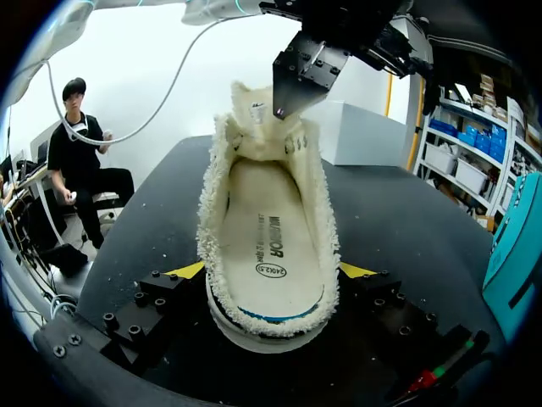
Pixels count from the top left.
Operator: How far back from the lens is the insole @ (267, 238) (inches)? Round it. Digits only.
Robot: 5
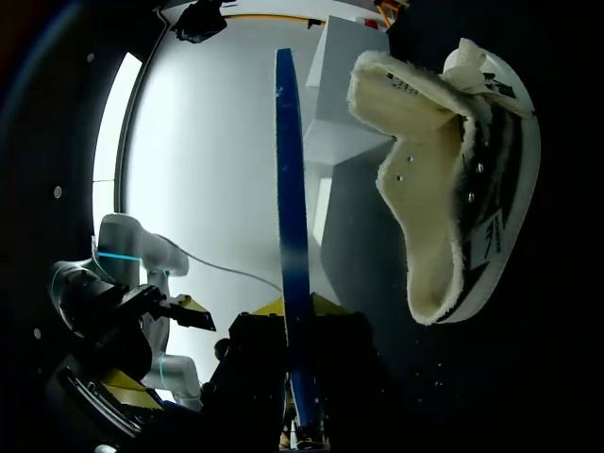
Operator: How far back from the lens is the shoe @ (453, 179) (inches)? Round it. Digits only.
Robot: 3
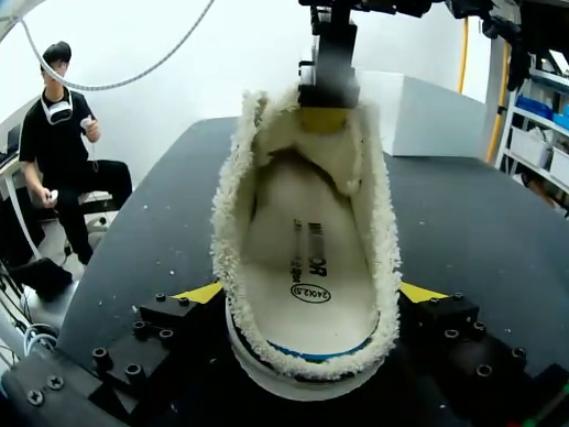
Operator: How far back from the lens is the surface at (204, 131) (inches)? Round it. Digits only.
Robot: 19
